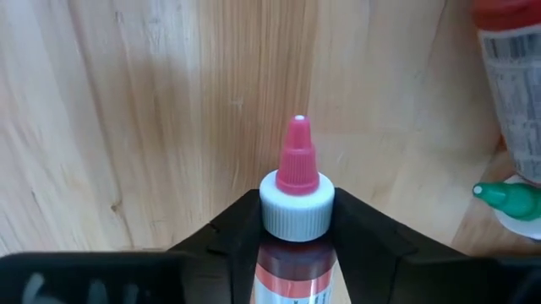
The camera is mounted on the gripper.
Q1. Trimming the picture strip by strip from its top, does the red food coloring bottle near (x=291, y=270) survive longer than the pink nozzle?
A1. yes

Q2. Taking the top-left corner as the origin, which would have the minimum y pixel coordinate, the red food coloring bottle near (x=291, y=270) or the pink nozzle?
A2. the pink nozzle

